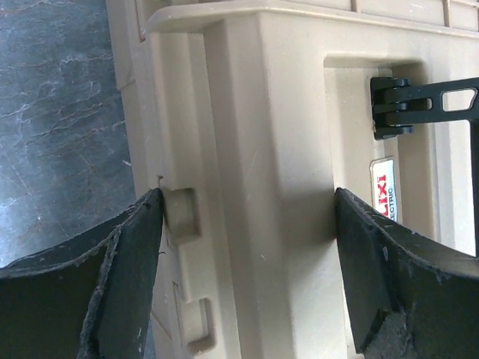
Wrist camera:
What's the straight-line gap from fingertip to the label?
Roughly 3.8 in.
